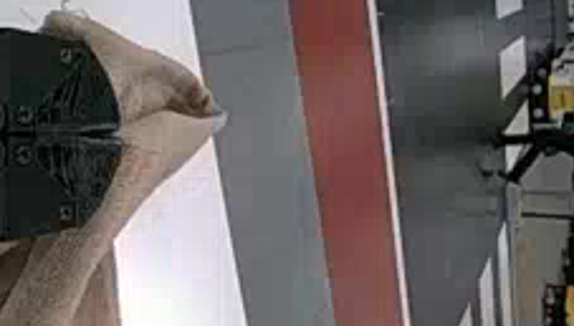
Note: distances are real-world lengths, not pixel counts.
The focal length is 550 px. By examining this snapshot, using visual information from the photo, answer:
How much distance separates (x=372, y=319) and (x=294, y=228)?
3.320 feet

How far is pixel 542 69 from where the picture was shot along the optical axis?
8987 mm

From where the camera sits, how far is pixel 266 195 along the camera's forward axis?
82.42 inches

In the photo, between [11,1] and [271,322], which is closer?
[11,1]

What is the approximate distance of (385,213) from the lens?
10.365 ft

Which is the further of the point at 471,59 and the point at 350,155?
the point at 471,59

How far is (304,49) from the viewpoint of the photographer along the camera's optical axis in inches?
92.04

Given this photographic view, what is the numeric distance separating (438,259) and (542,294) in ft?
17.838

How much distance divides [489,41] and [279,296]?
178.82 inches

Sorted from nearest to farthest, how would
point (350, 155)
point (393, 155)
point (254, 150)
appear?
point (254, 150)
point (350, 155)
point (393, 155)

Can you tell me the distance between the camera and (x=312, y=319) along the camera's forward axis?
2.414m

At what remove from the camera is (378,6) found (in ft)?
10.001

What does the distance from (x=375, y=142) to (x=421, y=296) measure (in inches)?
50.60

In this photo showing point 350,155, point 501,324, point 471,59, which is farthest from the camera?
point 501,324

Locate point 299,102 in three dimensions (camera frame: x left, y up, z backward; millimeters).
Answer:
(-55, 257, -2299)

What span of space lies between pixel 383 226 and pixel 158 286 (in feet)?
8.900

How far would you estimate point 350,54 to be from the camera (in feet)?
9.003

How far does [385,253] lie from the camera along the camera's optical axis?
10.369ft

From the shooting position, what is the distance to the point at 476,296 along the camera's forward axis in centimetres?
511.2

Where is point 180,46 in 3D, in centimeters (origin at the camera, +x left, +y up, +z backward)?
(10.3, 11.3, -53.0)

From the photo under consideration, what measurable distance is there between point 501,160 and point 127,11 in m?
6.333

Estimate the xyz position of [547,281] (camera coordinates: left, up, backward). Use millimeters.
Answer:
(-4272, -1946, -8920)
